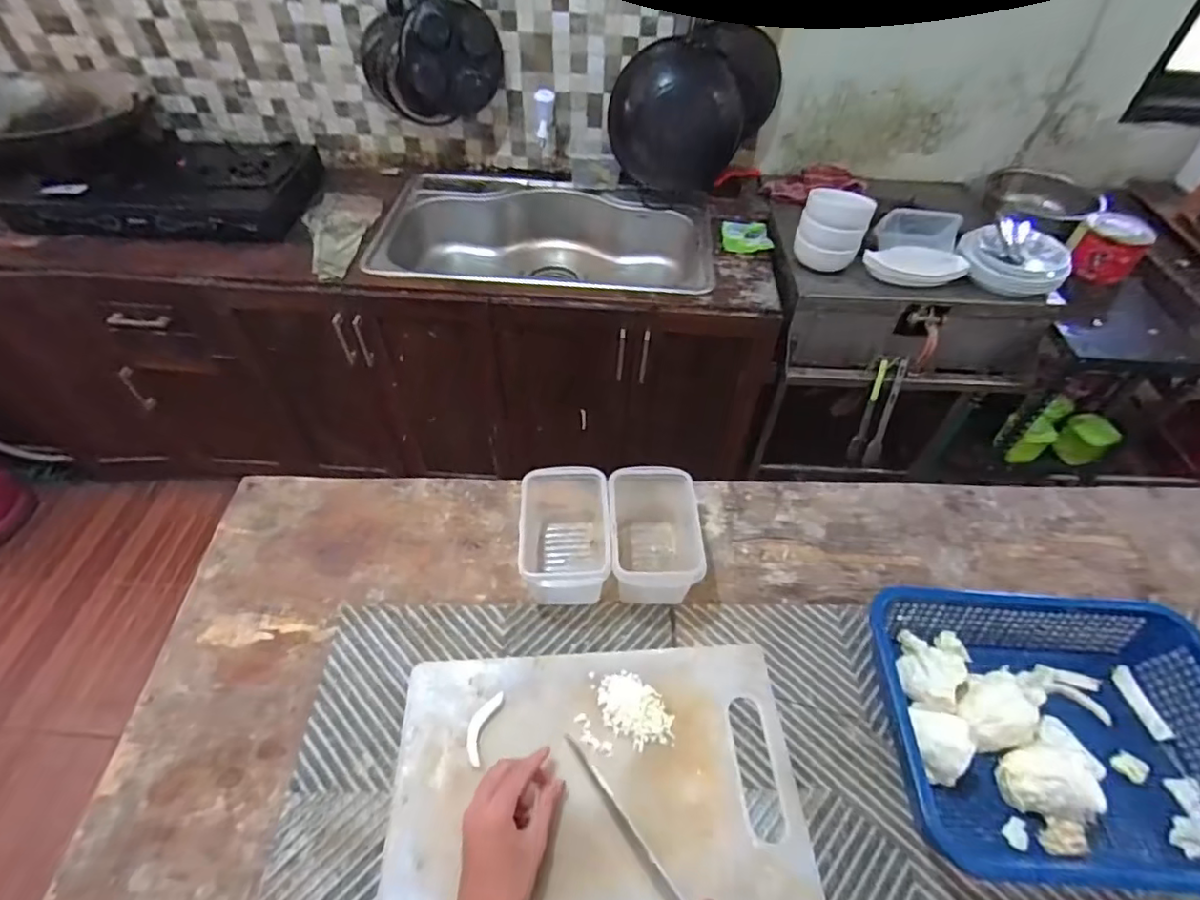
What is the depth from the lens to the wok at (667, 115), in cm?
141.0
